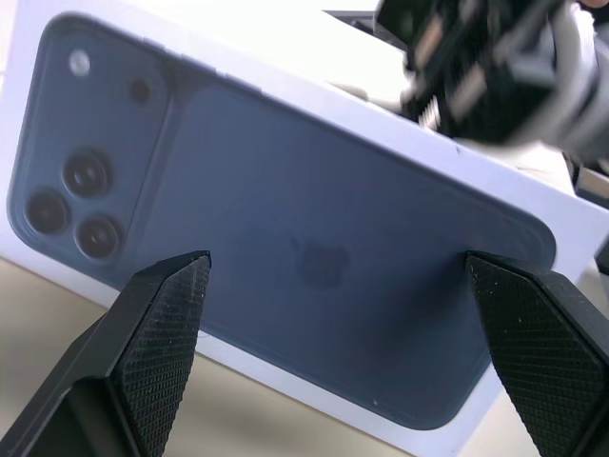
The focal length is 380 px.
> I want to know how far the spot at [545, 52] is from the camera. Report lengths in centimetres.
~14.0 cm
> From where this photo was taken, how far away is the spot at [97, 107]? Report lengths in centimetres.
~10.9 cm
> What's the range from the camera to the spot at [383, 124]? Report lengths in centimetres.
~9.9 cm
